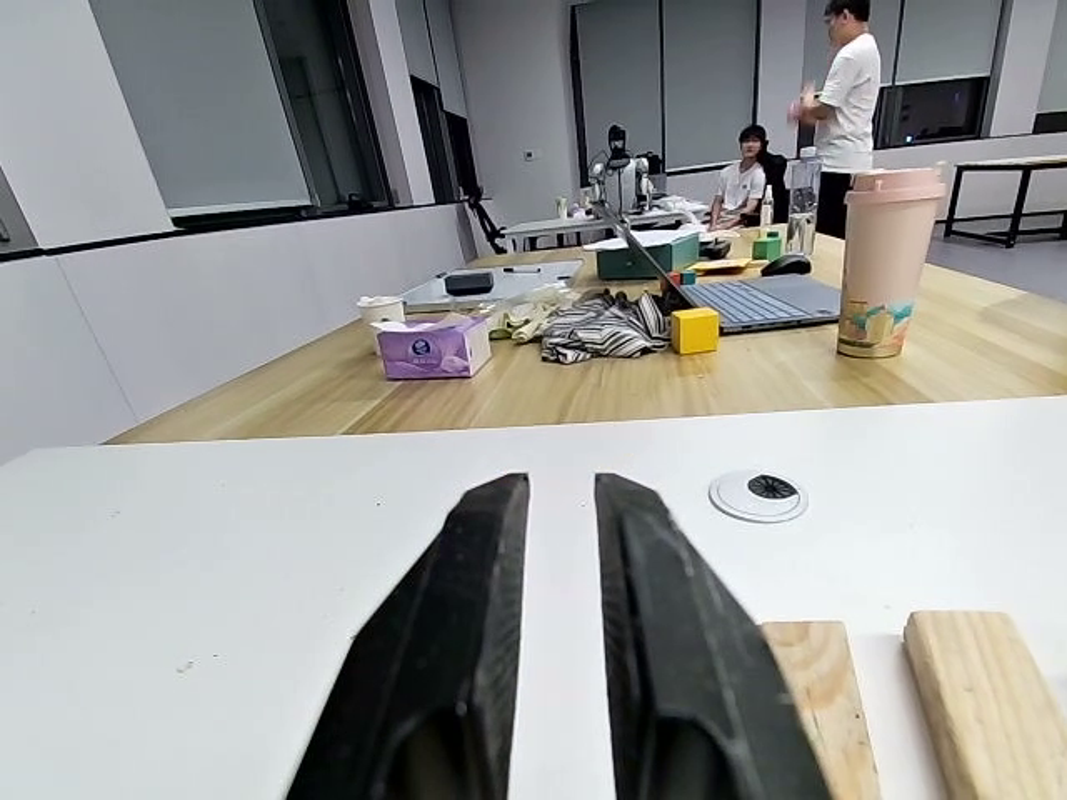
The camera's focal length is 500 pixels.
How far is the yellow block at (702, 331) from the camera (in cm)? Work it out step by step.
Actual span ~ 5.6 cm
Endpoints: (672, 331), (719, 331)
Apparent span = 719 - 672 = 47 px
Distance = focal length * actual span / apparent span = 500 * 5.6 / 47 = 59.6 cm
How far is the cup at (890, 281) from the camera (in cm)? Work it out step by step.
Actual span ~ 17.4 cm
Endpoints: (886, 357), (896, 171)
Apparent span = sqrt((896 - 886)**2 + (357 - 171)**2) = 186 px
Distance = focal length * actual span / apparent span = 500 * 17.4 / 186 = 46.8 cm
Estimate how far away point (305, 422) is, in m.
0.55
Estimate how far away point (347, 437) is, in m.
0.47
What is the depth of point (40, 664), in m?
0.27
